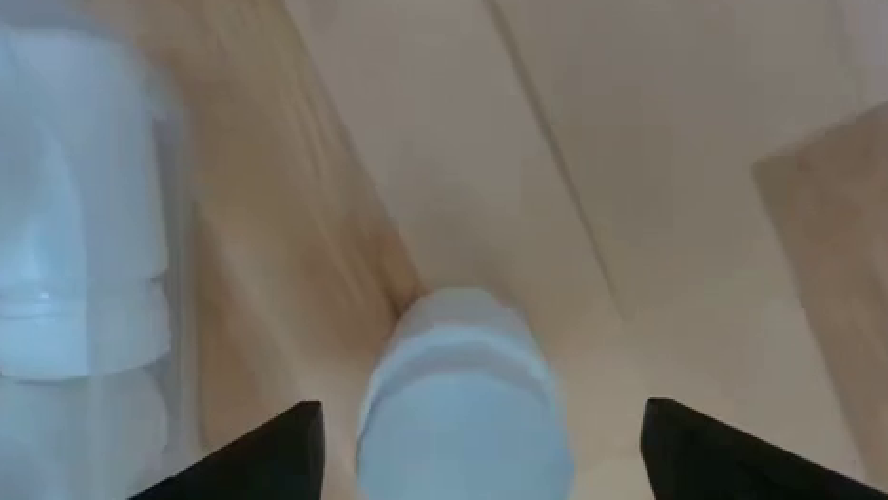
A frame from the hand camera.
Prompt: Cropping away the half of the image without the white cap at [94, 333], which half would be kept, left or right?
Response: left

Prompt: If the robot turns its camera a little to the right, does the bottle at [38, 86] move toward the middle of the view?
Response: no

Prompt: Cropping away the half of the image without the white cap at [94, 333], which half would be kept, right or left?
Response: left

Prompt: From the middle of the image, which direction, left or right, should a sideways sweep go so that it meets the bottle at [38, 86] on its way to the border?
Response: left

